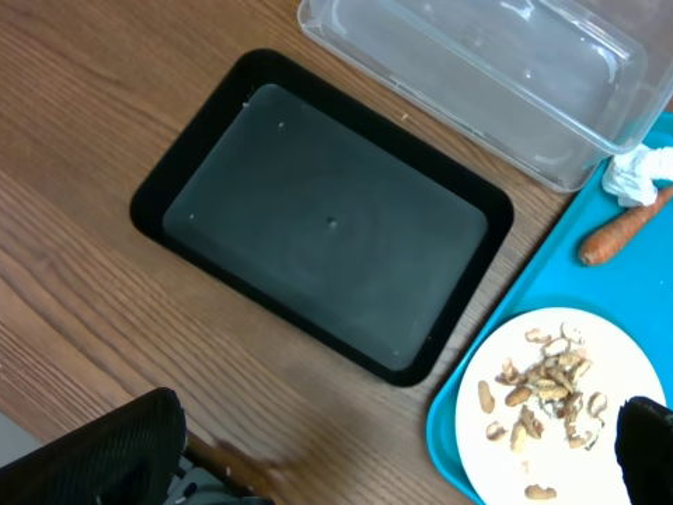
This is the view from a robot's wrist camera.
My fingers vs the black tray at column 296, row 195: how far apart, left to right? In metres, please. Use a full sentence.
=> The arm's lateral step to align the jaws with the black tray at column 296, row 195 is 0.092 metres left.
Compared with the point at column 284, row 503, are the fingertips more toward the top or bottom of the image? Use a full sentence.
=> The fingertips are nearer the top of the image than the point at column 284, row 503.
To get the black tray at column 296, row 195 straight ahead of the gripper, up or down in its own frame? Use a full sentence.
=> To aim directly at the black tray at column 296, row 195, the end effector must shift, in its own frame, down.
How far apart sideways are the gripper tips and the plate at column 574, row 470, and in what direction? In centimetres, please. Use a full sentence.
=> The left/right displacement of the plate at column 574, row 470 relative to the tool tip is 14.6 centimetres right.
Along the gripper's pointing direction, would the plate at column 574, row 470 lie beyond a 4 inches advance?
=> yes
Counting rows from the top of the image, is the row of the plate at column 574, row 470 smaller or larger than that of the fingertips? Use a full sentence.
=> The row number is larger for the plate at column 574, row 470.
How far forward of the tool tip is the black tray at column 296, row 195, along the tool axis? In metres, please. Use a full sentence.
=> The gripper's remaining advance to be level with the black tray at column 296, row 195 is 0.310 metres.
